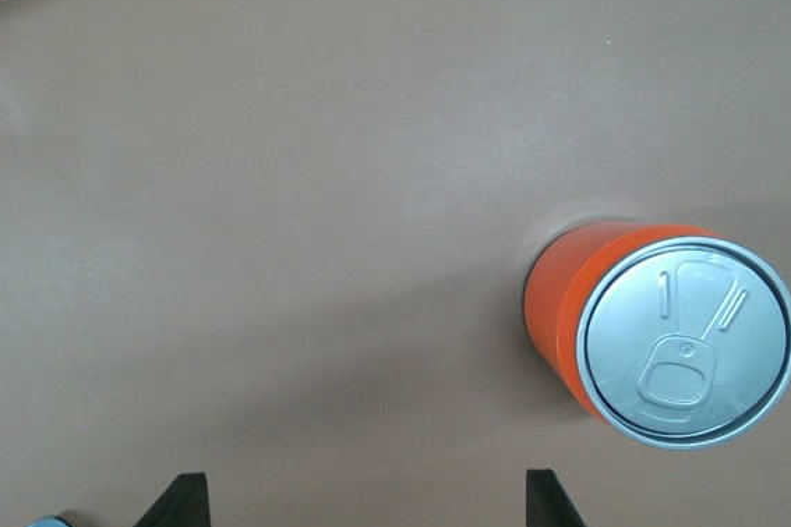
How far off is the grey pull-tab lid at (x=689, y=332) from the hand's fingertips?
From the end effector fingertips to the grey pull-tab lid at (x=689, y=332) it is 13.2in.
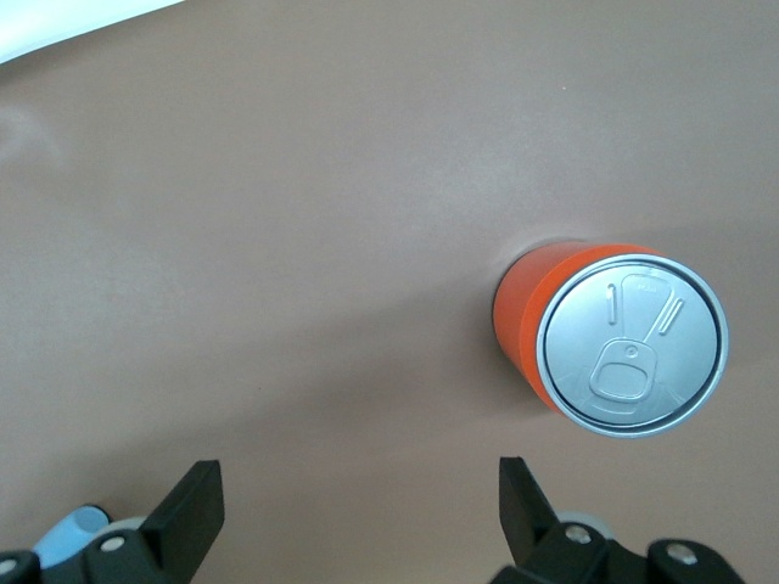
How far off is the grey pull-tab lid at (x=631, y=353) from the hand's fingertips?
From the end effector fingertips to the grey pull-tab lid at (x=631, y=353) it is 13.2in.
